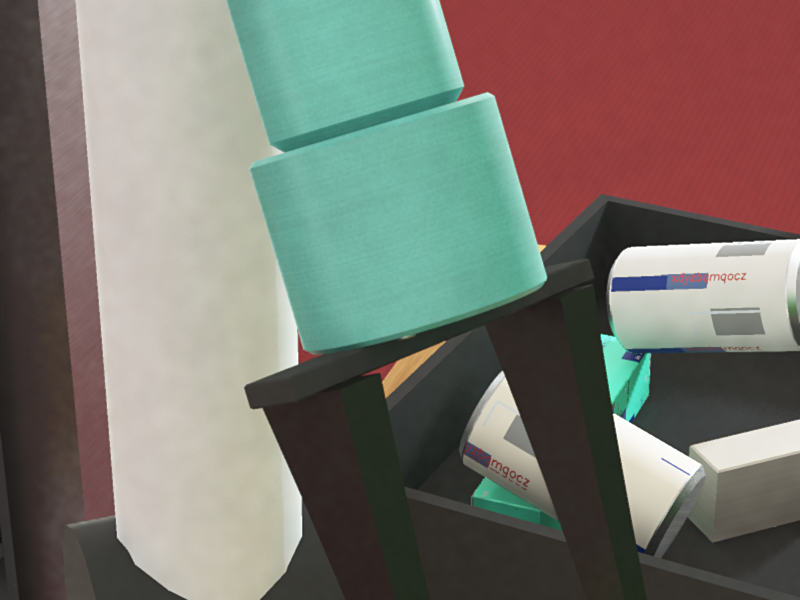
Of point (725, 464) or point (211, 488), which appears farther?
point (725, 464)

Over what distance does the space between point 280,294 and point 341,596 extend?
5.76 inches

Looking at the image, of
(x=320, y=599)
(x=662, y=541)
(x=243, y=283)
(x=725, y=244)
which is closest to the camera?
(x=243, y=283)

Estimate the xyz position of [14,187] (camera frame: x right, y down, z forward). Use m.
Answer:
(-0.410, -0.120, 2.202)

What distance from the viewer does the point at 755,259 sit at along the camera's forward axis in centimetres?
121.8

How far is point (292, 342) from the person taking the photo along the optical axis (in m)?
0.84

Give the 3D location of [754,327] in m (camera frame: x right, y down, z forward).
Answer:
(0.208, 0.016, 1.215)

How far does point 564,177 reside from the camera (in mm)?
3886

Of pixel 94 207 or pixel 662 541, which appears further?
pixel 662 541

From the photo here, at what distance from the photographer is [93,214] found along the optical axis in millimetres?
804

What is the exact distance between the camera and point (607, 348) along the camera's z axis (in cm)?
129.9

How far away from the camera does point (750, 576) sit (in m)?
1.15

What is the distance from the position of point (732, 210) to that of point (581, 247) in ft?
7.92

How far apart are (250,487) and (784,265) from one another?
0.47 metres

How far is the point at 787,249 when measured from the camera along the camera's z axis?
1213mm

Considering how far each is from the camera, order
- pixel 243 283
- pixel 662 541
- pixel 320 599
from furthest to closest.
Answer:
pixel 662 541 > pixel 320 599 > pixel 243 283

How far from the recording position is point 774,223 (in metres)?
3.70

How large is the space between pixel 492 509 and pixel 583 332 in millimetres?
633

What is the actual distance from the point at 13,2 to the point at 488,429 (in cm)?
114.0

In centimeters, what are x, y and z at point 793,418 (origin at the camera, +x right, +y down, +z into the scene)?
(24.7, 7.4, 129.6)

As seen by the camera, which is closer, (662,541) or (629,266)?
(662,541)

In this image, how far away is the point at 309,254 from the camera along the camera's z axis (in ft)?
1.59

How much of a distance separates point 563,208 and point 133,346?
9.792ft
